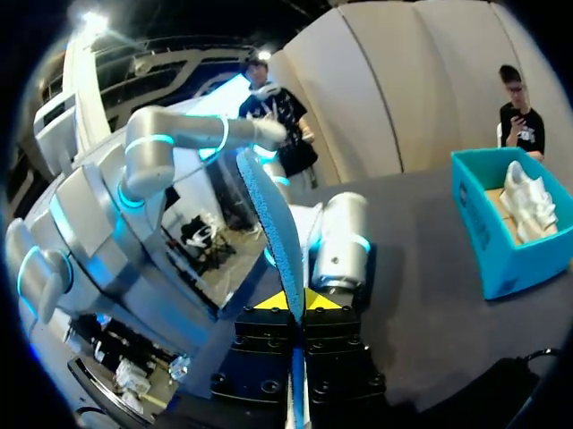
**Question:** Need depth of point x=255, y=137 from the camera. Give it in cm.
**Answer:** 52.7 cm.

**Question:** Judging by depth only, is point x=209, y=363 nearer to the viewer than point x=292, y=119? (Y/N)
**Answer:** Y.

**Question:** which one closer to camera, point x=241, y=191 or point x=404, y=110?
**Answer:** Point x=404, y=110.

